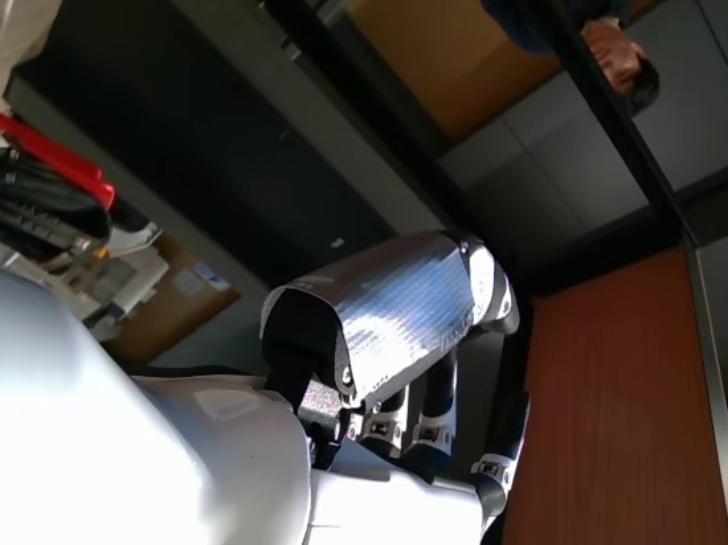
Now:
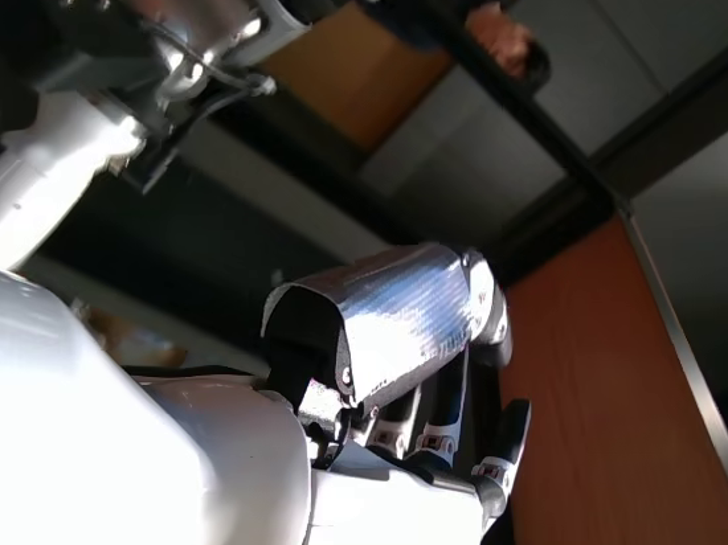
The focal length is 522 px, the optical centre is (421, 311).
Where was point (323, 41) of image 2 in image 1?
[437, 25]
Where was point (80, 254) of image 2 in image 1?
[166, 179]
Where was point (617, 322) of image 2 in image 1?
[656, 345]
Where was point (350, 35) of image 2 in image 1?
[464, 23]
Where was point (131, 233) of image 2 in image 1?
[216, 169]
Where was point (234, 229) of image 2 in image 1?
[311, 187]
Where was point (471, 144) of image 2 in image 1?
[557, 155]
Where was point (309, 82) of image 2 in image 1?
[413, 62]
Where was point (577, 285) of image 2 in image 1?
[626, 303]
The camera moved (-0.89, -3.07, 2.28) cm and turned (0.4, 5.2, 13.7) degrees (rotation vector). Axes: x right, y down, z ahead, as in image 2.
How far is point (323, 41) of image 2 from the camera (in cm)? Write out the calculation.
In image 1: (437, 25)
Lens distortion: small
Corrected for the turn = (437, 25) rotated by (-0.4, -5.2, -13.7) degrees = (322, 38)
Parallax in y = 38 − 41 = -3 px, too small to triangulate
Depth ≈ 218.1 cm
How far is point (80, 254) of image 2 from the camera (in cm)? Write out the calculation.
In image 1: (166, 179)
Lens distortion: small
Corrected for the turn = (166, 179) rotated by (-0.4, -5.2, -13.7) degrees = (80, 249)
Parallax in y = 249 − 254 = -5 px, too small to triangulate
Depth ≈ 261.2 cm
